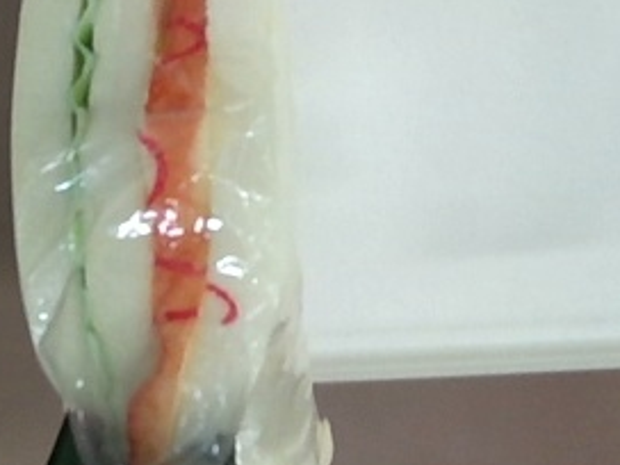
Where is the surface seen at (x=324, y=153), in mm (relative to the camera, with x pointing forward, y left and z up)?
(341, -5, 31)

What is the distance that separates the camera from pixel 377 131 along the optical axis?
33.8 cm

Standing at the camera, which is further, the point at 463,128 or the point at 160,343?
the point at 463,128

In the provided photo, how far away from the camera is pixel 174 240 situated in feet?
0.390

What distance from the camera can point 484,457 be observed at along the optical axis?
1.418ft

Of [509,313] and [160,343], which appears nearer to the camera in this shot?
[160,343]

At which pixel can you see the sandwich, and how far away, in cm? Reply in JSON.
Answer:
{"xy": [158, 194], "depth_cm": 11.9}

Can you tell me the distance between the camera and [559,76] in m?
0.332

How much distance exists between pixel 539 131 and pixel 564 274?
0.069 m

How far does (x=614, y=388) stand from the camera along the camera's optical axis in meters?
0.415

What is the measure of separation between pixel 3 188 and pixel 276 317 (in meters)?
0.247

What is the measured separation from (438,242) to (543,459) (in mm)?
136

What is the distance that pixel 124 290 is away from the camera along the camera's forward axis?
0.389 feet

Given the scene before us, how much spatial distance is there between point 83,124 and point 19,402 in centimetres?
30.9

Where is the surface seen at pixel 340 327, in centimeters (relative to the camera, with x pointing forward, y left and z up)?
(38.3, -1.3, -3.9)

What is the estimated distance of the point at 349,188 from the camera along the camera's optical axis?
0.349 metres

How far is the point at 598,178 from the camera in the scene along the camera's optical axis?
1.167ft

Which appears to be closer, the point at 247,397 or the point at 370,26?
the point at 247,397
